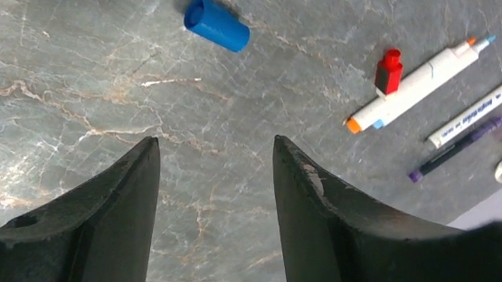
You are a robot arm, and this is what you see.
how far apart the blue cap seen at <217, 25> and the slim white pen seen at <475, 115>
[inches] A rough figure will do. Number only.

12

Can you tell how far the blue cap seen at <217, 25> is from the camera in inches? A rough figure will do. Number only.

7

Estimate the true distance between the red cap seen at <389, 71> and the dark purple pen seen at <459, 147>. [inches] A rough figure will do. Number only.

9

